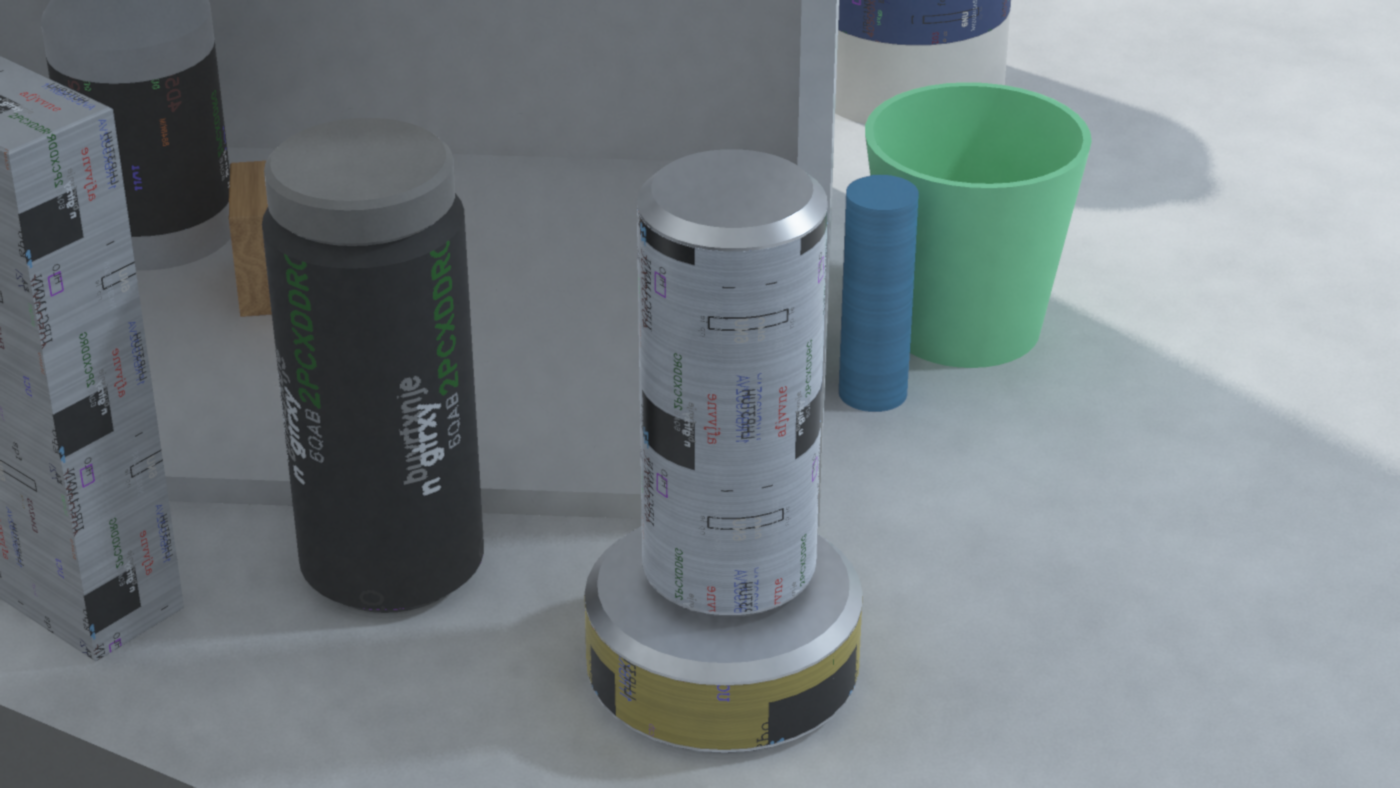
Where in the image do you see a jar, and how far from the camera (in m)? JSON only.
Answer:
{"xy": [375, 361], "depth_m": 0.750}

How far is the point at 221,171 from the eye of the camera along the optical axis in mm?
972

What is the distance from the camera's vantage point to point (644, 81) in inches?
40.32

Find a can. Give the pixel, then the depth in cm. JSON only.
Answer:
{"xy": [730, 379], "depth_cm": 70.1}

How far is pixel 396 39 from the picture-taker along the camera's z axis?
3.349 ft

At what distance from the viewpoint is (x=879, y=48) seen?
3.513 ft

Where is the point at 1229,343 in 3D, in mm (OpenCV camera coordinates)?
(199, -19, 946)

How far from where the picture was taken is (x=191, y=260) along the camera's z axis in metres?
0.974

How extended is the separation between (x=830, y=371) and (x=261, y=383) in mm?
207

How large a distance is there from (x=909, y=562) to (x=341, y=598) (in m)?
0.186

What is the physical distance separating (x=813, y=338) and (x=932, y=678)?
13.4 centimetres

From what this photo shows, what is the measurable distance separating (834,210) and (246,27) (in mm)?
250

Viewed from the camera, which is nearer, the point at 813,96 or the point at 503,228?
the point at 813,96

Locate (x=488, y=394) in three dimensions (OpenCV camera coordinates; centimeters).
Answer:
(-7.5, 0.0, 89.8)

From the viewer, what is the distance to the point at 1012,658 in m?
0.792

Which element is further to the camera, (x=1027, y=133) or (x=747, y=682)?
(x=1027, y=133)

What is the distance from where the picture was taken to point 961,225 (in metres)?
0.888

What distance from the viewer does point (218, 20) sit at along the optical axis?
3.350 feet

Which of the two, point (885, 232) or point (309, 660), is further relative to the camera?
point (885, 232)
